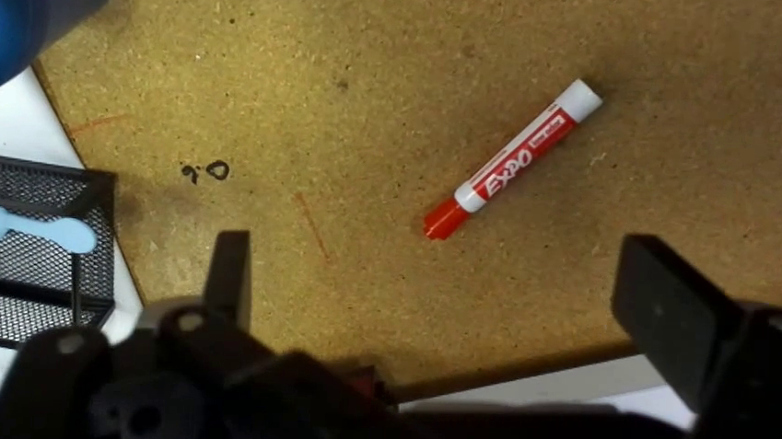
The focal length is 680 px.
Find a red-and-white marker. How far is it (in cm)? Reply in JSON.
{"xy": [576, 104], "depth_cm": 35.4}
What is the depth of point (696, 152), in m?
0.374
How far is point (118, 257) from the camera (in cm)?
44.4
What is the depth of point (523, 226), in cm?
40.3
